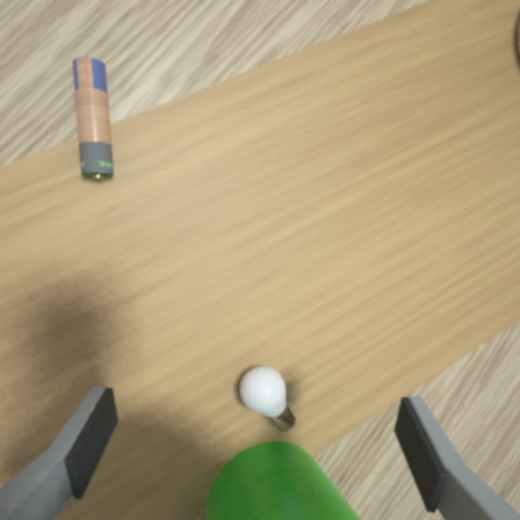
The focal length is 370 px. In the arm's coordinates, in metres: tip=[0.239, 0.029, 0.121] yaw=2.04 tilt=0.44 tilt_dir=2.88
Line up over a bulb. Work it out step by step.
Bulb: pixel (267, 396)
Going straight down, the gripper lands at: (212, 343)
Gap right in the image ≈ 0.024 m
Gap up in the image ≈ -0.022 m
Image right, in the arm's axes = (cos(yaw), sin(yaw)) = (cos(2.04), sin(2.04)) = (-0.452, 0.892)
Image up, in the arm's axes = (-sin(yaw), cos(yaw)) = (-0.892, -0.452)
Move = gap right * image right + gap up * image up = 0.024 * (-0.452, 0.892) + (-0.022) * (-0.892, -0.452) = (0.009, 0.031) m
Target = tip + move = (0.239, 0.029) + (0.009, 0.031) = (0.248, 0.060) m
Length of the move = sqrt(0.009^2 + 0.031^2) = 0.032 m
Lined up to begin with (within 0.02 m)? 0.032 >= 0.02, so no
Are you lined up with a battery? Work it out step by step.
Battery: pixel (93, 117)
Going straight down, the gripper lands at: (212, 343)
Gap right in the image ≈ -0.058 m
Gap up in the image ≈ 0.110 m
Image right, in the arm's axes = (cos(yaw), sin(yaw)) = (cos(2.04), sin(2.04)) = (-0.452, 0.892)
Image up, in the arm's axes = (-sin(yaw), cos(yaw)) = (-0.892, -0.452)
Move = gap right * image right + gap up * image up = -0.058 * (-0.452, 0.892) + 0.110 * (-0.892, -0.452) = (-0.072, -0.101) m
Target = tip + move = (0.239, 0.029) + (-0.072, -0.101) = (0.167, -0.072) m
Length of the move = sqrt((-0.072)^2 + (-0.101)^2) = 0.124 m
Lined up (within 0.02 m)? 0.124 >= 0.02, so no
